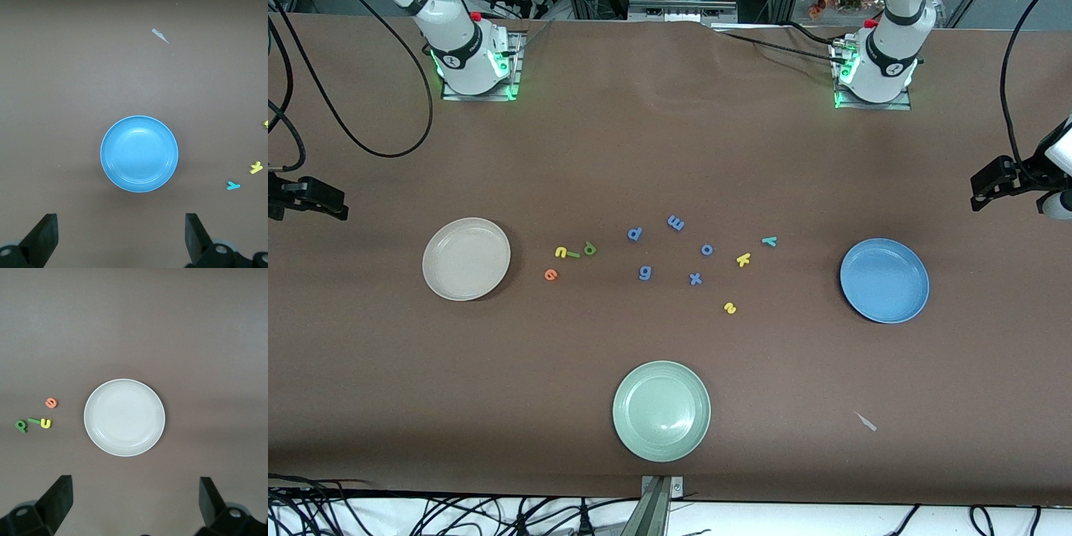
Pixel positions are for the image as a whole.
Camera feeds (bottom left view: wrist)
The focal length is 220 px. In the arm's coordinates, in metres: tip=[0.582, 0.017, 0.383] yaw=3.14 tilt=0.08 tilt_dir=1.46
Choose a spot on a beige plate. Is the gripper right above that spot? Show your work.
Beige plate: pixel (123, 417)
Spot straight below the gripper: (147, 397)
Offset right in the picture ≈ -0.062 m
Offset up in the picture ≈ -0.054 m
Picture right, in the arm's axes = (cos(yaw), sin(yaw)) = (cos(3.14), sin(3.14)) = (-1.000, 0.002)
Picture up, in the arm's axes = (-sin(yaw), cos(yaw)) = (-0.002, -1.000)
Move = offset right × picture right + offset up × picture up = -0.062 × (-1.000, 0.002) + (-0.054) × (-0.002, -1.000) = (0.062, 0.054) m
Goal = tip + move = (0.582, 0.017) + (0.062, 0.054) = (0.644, 0.071) m
Length of the move = √(0.062² + 0.054²) = 0.082 m
Lined up (within 0.02 m)? 0.082 ≥ 0.02, so no
